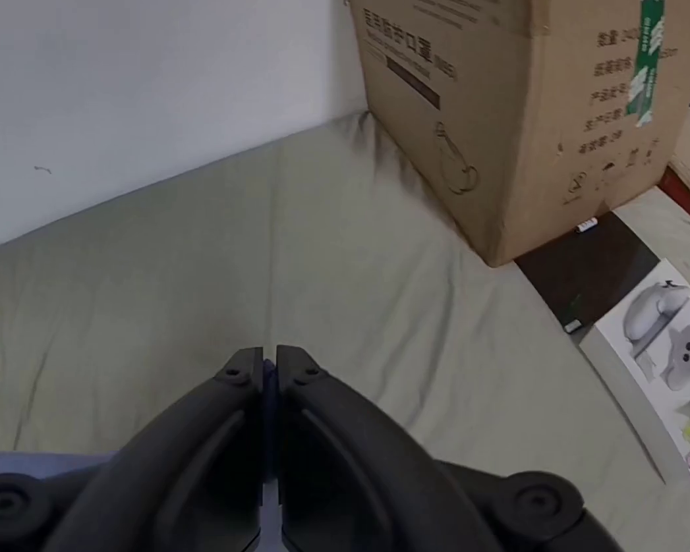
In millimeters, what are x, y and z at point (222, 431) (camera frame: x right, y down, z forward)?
(-25, 36, 77)

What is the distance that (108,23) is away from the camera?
57.2 cm

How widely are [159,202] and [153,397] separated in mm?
519

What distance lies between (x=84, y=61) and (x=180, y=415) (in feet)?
3.038

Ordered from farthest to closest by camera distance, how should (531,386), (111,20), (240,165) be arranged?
(240,165) > (111,20) > (531,386)

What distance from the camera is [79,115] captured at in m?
0.700

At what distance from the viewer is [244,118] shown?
2.892ft

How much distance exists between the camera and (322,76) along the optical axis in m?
0.868

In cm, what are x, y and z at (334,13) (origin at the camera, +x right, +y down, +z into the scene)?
(0.0, -62.3, 75.0)

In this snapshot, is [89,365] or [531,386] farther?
[89,365]

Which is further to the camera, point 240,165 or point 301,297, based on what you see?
point 240,165

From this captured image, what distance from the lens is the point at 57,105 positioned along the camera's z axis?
654 millimetres

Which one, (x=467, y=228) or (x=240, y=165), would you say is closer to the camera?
(x=467, y=228)

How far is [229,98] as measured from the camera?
0.824 meters

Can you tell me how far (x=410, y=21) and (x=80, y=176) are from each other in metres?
0.918

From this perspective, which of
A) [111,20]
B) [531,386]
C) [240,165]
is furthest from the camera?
[240,165]

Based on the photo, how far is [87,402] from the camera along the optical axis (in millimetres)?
540

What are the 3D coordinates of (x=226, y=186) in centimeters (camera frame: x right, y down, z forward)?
(-28.3, -21.3, 84.5)

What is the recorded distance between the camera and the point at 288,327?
0.608m

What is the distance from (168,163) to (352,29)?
611 mm

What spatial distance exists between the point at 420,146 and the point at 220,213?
460 millimetres

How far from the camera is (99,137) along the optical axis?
2.504ft

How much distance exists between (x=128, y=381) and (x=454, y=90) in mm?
721
